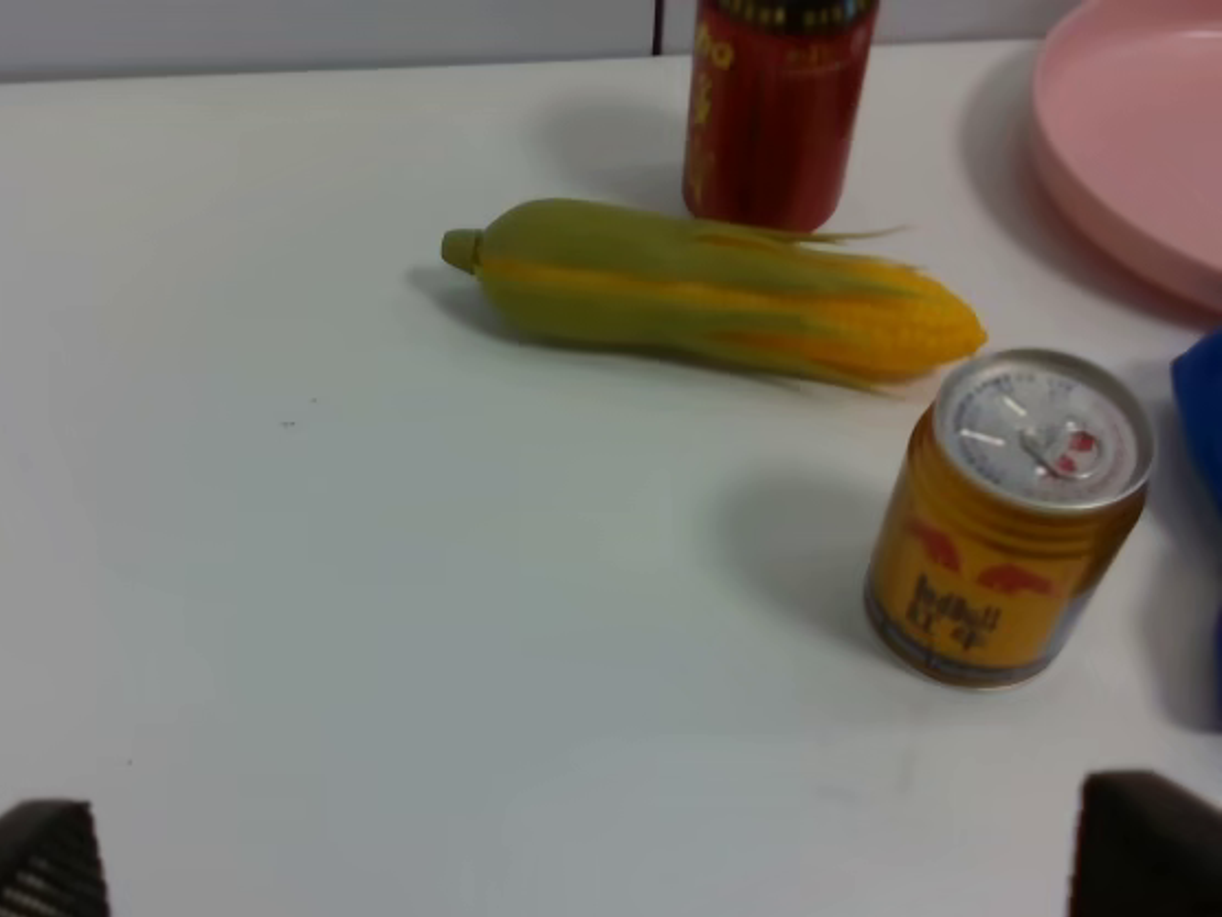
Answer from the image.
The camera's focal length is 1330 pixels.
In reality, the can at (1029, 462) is 6.0 cm wide.
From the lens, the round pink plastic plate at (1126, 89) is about 59.7 cm away.
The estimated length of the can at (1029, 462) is 10.0 cm.
